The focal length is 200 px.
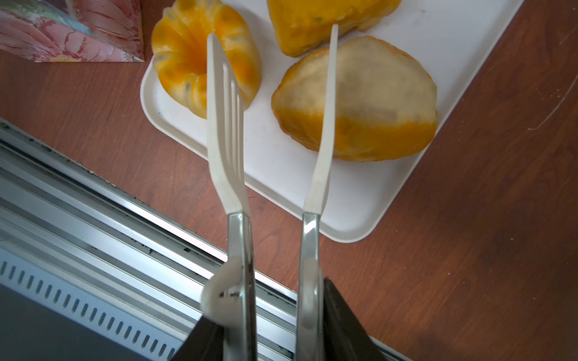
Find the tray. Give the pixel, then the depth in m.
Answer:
(282, 163), 0.212 m

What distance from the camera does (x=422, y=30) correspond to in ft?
0.646

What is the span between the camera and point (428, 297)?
233 mm

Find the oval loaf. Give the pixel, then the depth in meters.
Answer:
[381, 103], 0.147 meters

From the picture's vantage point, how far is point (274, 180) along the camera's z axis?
21.4cm

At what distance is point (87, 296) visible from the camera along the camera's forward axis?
0.228 metres

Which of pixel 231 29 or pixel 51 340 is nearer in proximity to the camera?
pixel 231 29

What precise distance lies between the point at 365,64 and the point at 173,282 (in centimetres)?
27.3

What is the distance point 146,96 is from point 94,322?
24.4 centimetres

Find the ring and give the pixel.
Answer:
(184,53)

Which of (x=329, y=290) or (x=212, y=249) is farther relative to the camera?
(x=212, y=249)

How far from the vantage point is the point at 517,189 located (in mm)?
219

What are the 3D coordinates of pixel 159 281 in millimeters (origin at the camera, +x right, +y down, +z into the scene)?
(-134, 110, 229)

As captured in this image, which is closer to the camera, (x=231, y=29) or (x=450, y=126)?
(x=231, y=29)

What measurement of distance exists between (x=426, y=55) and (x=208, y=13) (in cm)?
20.5

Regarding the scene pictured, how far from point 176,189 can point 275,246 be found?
4.76 inches

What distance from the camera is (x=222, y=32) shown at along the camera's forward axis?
15.8 cm

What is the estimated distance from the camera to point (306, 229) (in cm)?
7.1

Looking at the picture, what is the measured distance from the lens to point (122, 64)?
20.3 cm

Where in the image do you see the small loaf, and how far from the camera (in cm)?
(312, 21), 15.4 cm

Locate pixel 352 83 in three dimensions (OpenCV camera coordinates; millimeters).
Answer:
(54, -64, 148)
